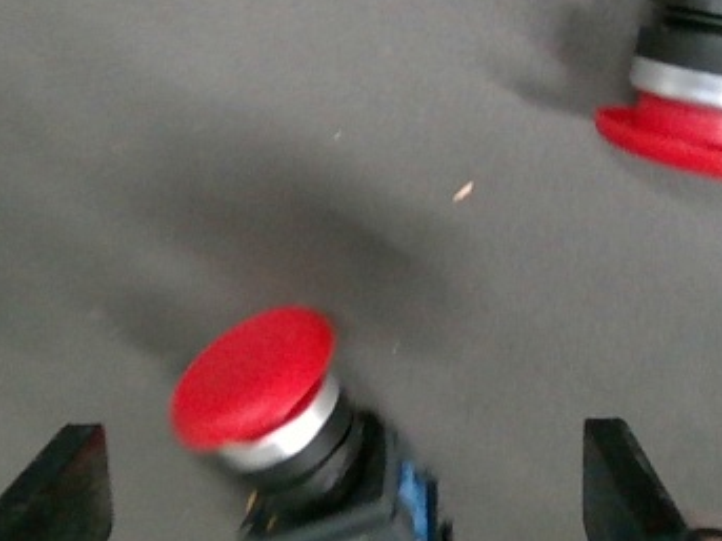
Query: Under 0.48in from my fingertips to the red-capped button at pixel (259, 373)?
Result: nope
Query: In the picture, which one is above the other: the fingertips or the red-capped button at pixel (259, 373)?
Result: the red-capped button at pixel (259, 373)
